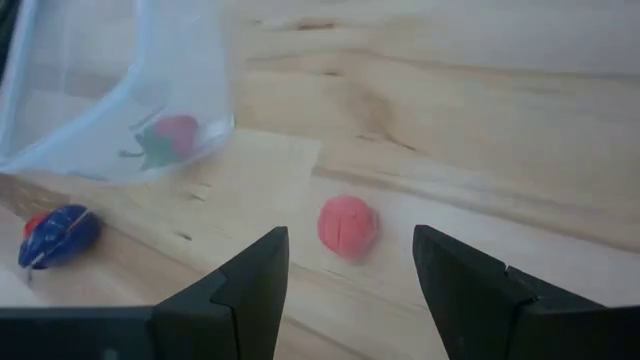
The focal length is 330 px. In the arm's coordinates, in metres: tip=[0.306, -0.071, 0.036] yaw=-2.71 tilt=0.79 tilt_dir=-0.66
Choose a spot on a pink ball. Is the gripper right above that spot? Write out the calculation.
Pink ball: pixel (347, 220)
Going straight down, the gripper lands at: (394, 253)
Offset right in the image ~ -0.018 m
Offset up in the image ~ 0.015 m
Image right, in the arm's axes = (cos(yaw), sin(yaw)) = (cos(-2.71), sin(-2.71)) = (-0.908, -0.418)
Image up, in the arm's axes = (-sin(yaw), cos(yaw)) = (0.418, -0.908)
Move = offset right * image right + offset up * image up = -0.018 * (-0.908, -0.418) + 0.015 * (0.418, -0.908) = (0.023, -0.006) m
Target = tip + move = (0.306, -0.071) + (0.023, -0.006) = (0.329, -0.077) m
Length of the move = sqrt(0.023**2 + (-0.006)**2) = 0.024 m
Lined up (within 0.02 m)? 0.024 >= 0.02, so no
